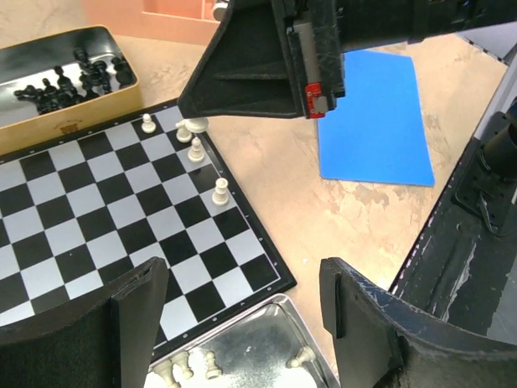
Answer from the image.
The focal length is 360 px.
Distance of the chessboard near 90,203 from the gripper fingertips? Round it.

Around 12 in to the chessboard near 90,203.

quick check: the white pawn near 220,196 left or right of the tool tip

From what I can see, left.

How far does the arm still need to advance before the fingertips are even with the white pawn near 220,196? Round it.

The white pawn near 220,196 is 8 in ahead.

